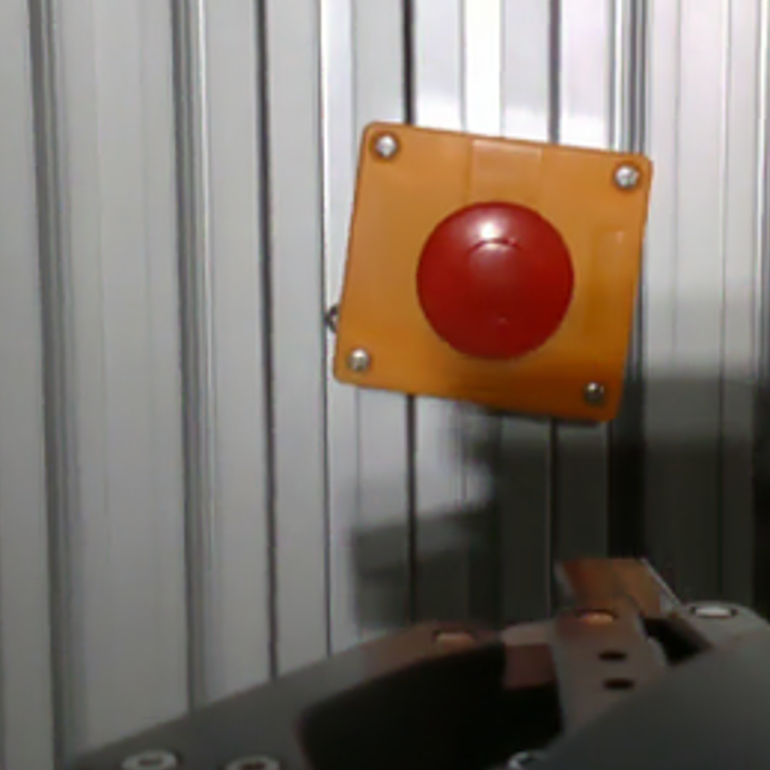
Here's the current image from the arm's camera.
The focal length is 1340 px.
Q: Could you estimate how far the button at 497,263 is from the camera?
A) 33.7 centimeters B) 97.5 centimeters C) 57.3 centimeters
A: A)
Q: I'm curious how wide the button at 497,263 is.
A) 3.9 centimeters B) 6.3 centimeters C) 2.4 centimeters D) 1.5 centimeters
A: A)
